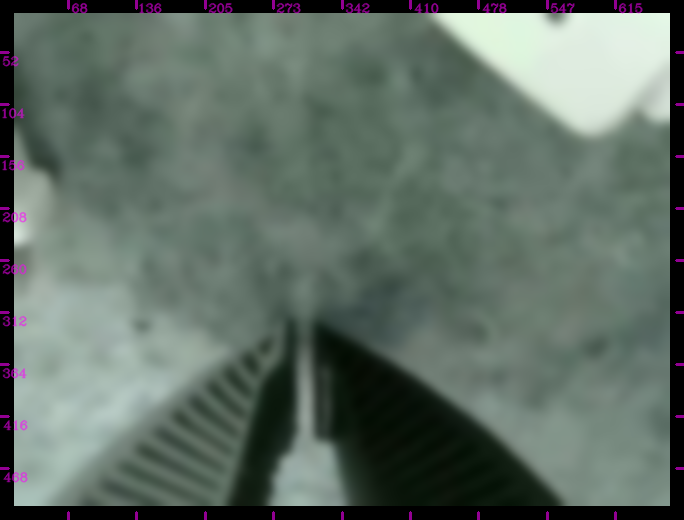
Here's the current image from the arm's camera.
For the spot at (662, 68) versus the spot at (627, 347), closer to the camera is the spot at (662, 68).
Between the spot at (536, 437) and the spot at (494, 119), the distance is six centimetres.
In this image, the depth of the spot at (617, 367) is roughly eleven centimetres.
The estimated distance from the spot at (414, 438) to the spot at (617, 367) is four centimetres.
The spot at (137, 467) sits nine centimetres from the camera.
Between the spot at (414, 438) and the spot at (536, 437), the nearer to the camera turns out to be the spot at (414, 438).
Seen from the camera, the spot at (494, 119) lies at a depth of nine centimetres.
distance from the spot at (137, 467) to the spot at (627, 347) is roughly seven centimetres
